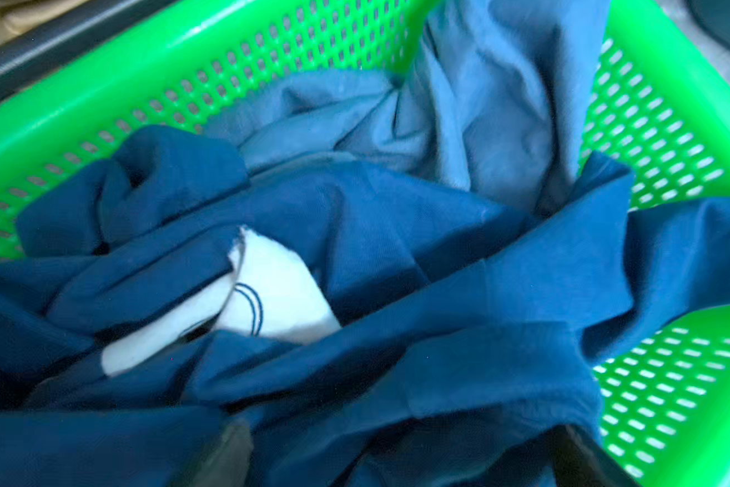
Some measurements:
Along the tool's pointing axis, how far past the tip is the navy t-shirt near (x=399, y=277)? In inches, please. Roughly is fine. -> Still 2 inches.
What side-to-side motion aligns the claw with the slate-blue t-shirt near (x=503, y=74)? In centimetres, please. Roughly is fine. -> Roughly 5 centimetres to the right for the slate-blue t-shirt near (x=503, y=74).
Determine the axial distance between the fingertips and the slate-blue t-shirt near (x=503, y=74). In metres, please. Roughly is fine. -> Around 0.13 metres forward.
